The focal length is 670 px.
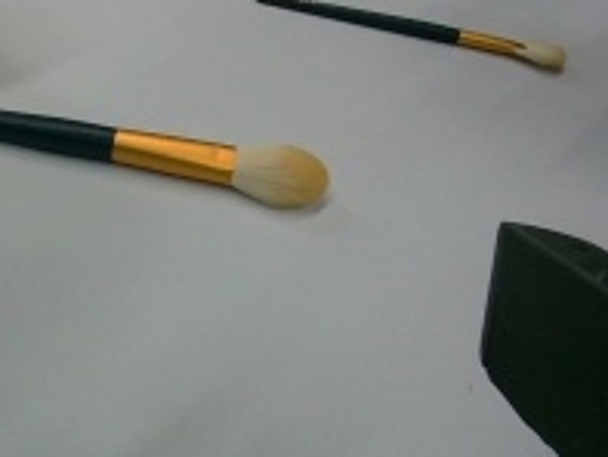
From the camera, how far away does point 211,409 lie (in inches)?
7.46

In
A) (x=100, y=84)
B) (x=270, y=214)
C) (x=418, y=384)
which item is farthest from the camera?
(x=100, y=84)

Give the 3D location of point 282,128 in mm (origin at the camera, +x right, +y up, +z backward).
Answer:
(-10, 43, -293)

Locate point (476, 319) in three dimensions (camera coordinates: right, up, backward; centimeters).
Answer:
(5.7, -3.1, -24.4)

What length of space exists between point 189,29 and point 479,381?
0.700 ft

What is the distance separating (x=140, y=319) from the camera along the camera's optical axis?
20.3cm

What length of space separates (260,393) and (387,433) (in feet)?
0.125

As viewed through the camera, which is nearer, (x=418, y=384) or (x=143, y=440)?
(x=143, y=440)

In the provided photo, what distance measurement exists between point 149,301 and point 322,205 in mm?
85

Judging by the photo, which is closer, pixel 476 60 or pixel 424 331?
pixel 424 331

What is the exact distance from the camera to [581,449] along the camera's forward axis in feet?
0.298

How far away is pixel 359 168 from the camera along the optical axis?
287 millimetres

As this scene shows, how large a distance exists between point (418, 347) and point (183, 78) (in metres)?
0.157

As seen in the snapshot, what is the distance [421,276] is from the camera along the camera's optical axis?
0.252 meters

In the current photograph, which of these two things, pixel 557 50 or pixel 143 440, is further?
pixel 557 50

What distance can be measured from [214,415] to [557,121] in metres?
0.246

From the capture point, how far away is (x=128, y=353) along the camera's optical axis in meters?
0.193

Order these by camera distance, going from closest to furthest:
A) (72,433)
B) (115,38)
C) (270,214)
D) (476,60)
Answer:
(72,433)
(270,214)
(115,38)
(476,60)

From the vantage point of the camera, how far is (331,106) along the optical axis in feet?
1.030

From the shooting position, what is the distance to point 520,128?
0.342 metres

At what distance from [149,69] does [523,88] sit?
195 millimetres

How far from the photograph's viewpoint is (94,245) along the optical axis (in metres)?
0.218

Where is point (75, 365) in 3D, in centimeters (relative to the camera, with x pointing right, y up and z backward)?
(-6.6, -4.0, -18.5)
